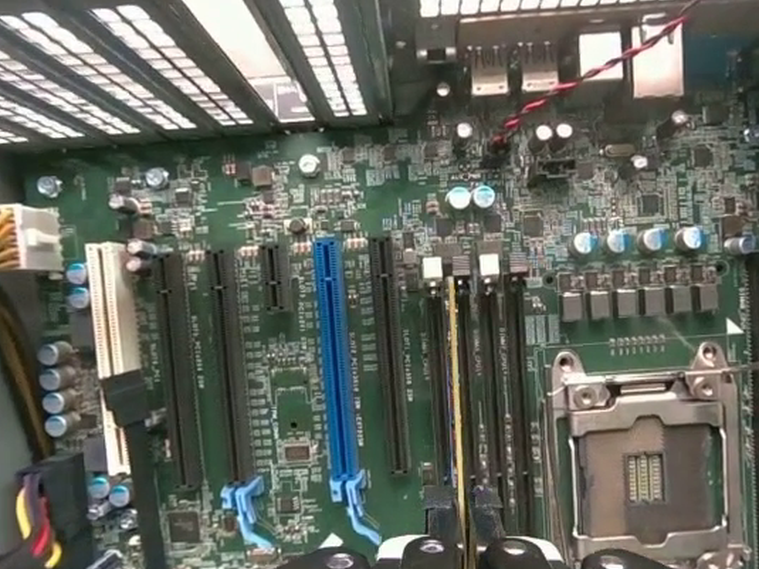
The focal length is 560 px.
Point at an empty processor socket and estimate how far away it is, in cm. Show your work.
Position in the image: (649, 466)
Edge pixels: (571, 460), (741, 449)
Size in pixels = sqrt((741 - 571)^2 + (460 - 449)^2) = 170 px
True size: about 6.7 cm
Distance from the camera = focal length * true size / size in pixels = 560 * 6.7 / 170 = 22.1 cm
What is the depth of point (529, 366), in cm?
21.6
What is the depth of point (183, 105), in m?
0.177
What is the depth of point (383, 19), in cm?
16.9
